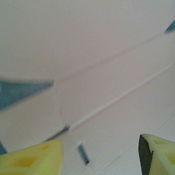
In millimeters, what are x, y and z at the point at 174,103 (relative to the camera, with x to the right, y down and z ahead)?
(108, 19, 188)

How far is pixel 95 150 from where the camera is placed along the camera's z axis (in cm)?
14.5

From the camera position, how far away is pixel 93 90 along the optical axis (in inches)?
5.59

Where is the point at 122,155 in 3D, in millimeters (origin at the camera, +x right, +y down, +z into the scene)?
(36, 69, 158)

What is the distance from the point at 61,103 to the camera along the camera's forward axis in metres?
0.13

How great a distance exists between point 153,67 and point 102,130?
0.09 metres

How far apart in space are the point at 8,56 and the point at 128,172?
0.16 meters

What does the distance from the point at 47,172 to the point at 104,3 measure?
0.462 feet

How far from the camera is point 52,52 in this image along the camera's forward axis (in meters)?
0.13

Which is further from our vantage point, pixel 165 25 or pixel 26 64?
pixel 165 25

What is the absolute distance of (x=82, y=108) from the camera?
0.453 ft

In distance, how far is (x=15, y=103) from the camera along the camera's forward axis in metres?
0.12

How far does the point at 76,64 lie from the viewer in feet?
0.44

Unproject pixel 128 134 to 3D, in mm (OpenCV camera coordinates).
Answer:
(42, 49, 160)

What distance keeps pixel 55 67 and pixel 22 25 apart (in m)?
0.04

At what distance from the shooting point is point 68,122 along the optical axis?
5.27 inches

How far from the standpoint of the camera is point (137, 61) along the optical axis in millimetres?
162

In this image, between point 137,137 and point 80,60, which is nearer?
point 80,60

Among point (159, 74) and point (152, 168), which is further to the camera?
point (159, 74)

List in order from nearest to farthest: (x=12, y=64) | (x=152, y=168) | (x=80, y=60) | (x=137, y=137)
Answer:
(x=152, y=168), (x=12, y=64), (x=80, y=60), (x=137, y=137)

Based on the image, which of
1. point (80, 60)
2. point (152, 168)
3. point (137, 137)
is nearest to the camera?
point (152, 168)

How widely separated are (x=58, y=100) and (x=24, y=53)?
1.73 inches

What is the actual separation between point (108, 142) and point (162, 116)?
7.6 centimetres
